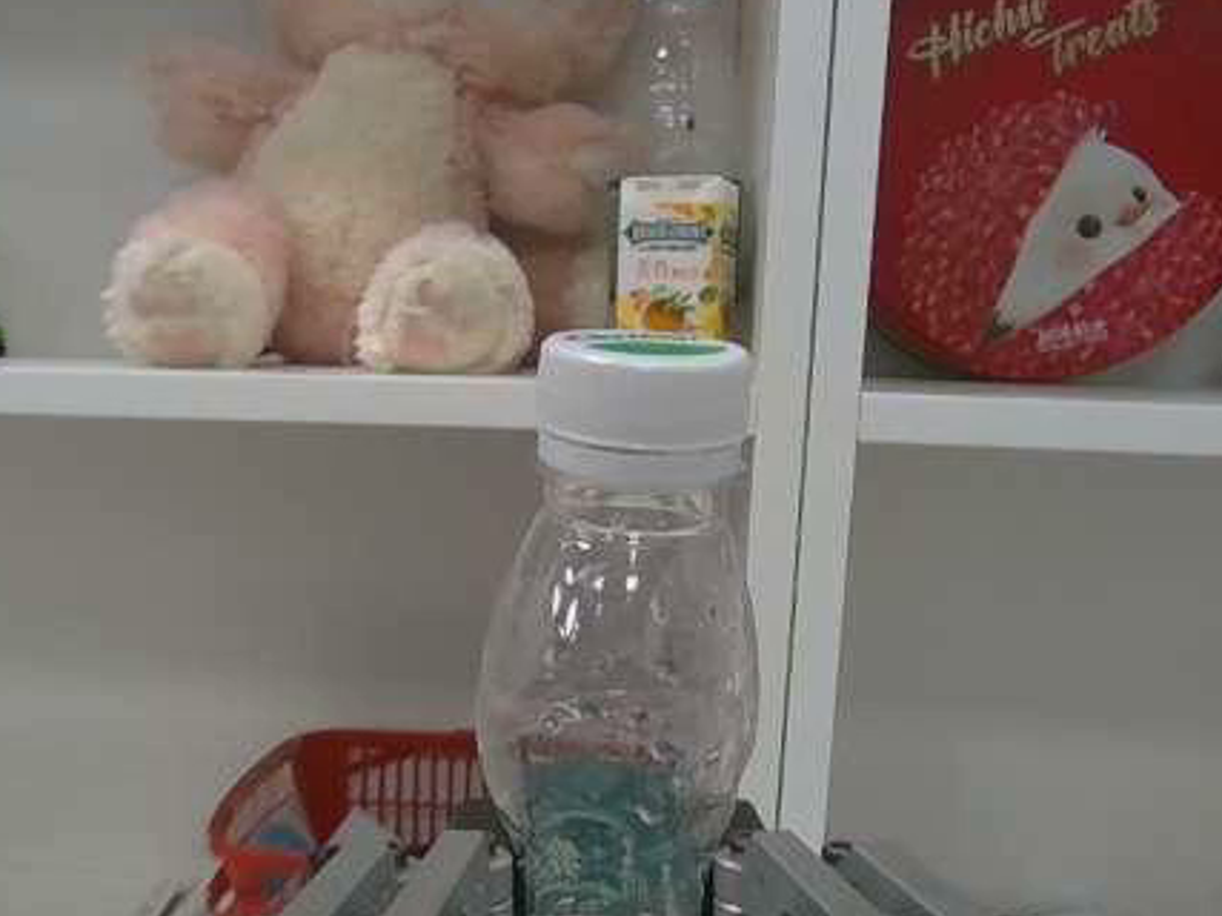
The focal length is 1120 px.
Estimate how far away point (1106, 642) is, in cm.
65.9
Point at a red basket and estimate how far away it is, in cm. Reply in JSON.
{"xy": [293, 800], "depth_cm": 66.7}
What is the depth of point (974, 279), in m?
0.551
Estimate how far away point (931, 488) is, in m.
0.648
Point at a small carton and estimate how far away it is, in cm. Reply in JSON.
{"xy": [676, 221], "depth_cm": 43.3}
